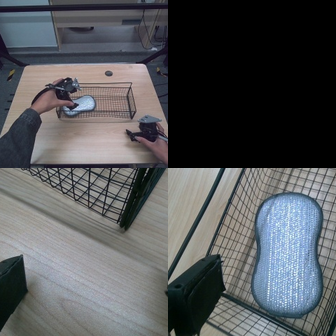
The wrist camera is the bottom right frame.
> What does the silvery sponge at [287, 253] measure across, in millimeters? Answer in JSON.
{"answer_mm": 81}
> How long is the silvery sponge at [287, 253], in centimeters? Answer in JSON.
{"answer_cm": 17.3}
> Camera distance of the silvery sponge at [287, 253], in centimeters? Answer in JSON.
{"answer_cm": 20.5}
